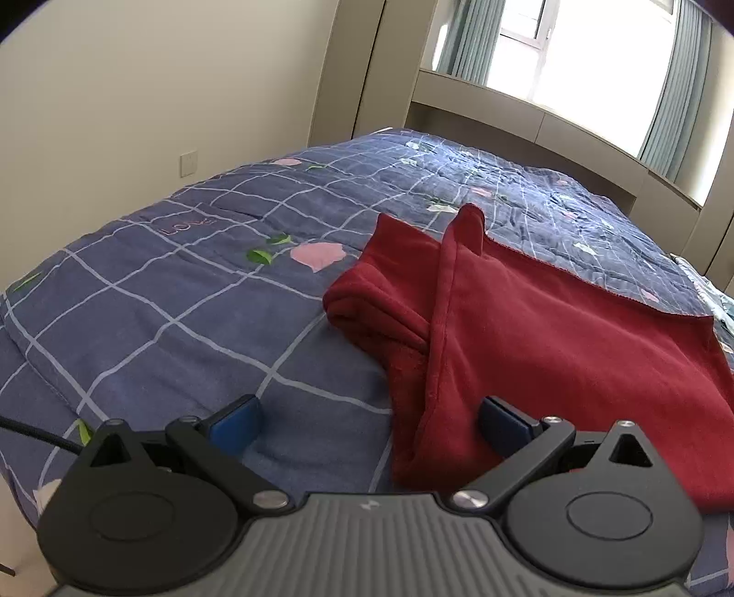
Compare the blue checked bedspread at column 184, row 294 with point column 335, row 205: which one is closer to the camera?
The blue checked bedspread at column 184, row 294
What's the as-the-crow-flies distance from the blue checked bedspread at column 184, row 294 to the headboard ledge at column 527, row 110?
184.9 cm
Distance of point column 84, row 328 from the lens?
15.0 cm
Report the depth value at the headboard ledge at column 527, row 110.
139.1 cm
Can you tell how far the dark red garment at column 551, row 331 is from the camera?
21.1 cm
which one is more distant point column 173, row 455 or point column 242, row 454
Point column 242, row 454
Tell me the distance from the viewpoint to point column 154, row 171.
92.7 cm
how far is the dark red garment at column 551, row 331 from point column 173, row 455 in real life
22.5 cm
